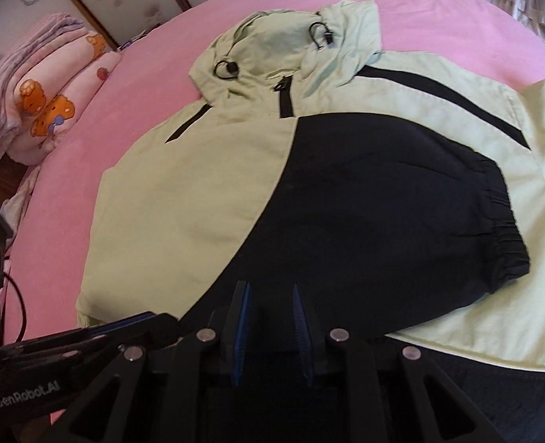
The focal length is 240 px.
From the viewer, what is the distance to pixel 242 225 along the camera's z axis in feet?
0.571

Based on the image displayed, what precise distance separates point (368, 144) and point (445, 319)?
133 mm

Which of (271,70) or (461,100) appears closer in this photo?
(461,100)

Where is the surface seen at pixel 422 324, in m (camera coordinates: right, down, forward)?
(0.087, 0.059, 0.111)

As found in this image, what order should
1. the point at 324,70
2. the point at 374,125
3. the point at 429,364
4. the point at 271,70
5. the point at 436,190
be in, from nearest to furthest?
the point at 429,364 < the point at 436,190 < the point at 374,125 < the point at 324,70 < the point at 271,70

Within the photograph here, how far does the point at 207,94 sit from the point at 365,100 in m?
0.178

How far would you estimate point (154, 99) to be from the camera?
1.170ft

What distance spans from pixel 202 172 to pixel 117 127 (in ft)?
1.048

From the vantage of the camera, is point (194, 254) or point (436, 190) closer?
point (436, 190)

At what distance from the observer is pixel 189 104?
29.4cm

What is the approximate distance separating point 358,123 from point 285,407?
208 mm

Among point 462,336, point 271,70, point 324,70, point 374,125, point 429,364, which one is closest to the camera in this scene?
point 429,364

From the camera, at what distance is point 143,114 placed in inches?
13.60

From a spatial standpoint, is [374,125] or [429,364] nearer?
[429,364]

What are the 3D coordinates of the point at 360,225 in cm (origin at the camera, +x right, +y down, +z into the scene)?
(5.5, 0.2, 14.5)

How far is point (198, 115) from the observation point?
0.254 m

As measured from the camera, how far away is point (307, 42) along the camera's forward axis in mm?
226

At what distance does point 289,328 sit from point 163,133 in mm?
266

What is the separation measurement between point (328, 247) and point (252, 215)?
6.0 cm

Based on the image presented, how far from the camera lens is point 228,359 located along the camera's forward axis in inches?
2.58

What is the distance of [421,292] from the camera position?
11.7 centimetres

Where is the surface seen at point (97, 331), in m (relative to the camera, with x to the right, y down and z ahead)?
(-0.099, 0.061, 0.099)

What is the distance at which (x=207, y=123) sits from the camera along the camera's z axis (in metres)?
0.238
